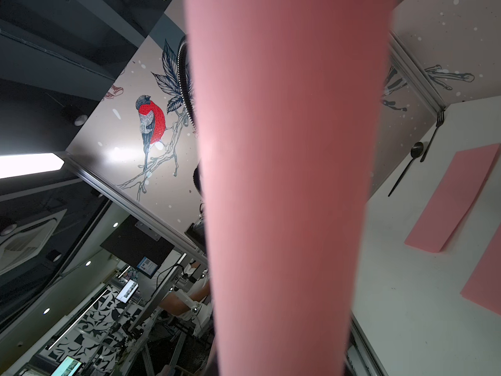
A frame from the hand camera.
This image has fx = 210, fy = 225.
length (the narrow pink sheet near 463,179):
30.4 centimetres
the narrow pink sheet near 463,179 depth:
53.6 centimetres
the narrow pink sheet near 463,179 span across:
9.5 centimetres
